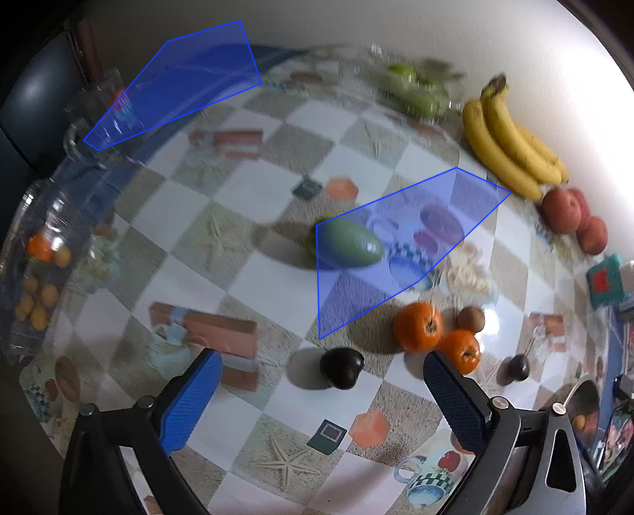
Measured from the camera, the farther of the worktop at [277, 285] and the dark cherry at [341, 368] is the worktop.
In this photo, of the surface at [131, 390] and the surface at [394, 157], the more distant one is the surface at [394, 157].
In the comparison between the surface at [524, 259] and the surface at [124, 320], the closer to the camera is the surface at [124, 320].
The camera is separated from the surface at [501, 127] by 207 millimetres.
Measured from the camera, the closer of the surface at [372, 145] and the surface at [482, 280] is the surface at [482, 280].
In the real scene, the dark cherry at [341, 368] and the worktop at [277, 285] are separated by 77 millimetres, point to point.
